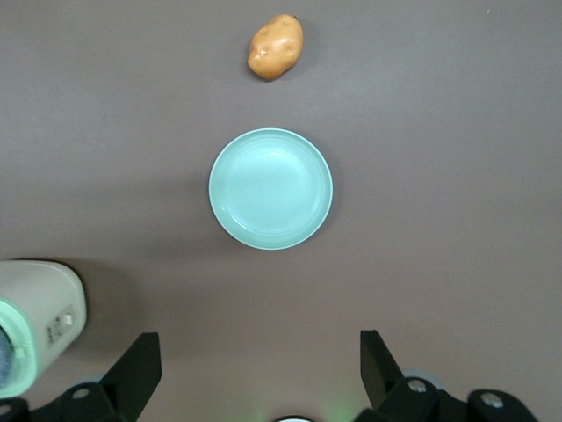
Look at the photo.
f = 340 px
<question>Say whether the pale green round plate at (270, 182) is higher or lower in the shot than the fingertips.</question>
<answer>higher</answer>
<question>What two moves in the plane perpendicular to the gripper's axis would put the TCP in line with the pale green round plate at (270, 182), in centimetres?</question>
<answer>left 1.7 centimetres, up 4.9 centimetres</answer>
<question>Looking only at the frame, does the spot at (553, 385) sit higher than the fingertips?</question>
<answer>no</answer>
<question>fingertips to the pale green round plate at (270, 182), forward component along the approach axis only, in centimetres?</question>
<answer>41.1 centimetres</answer>
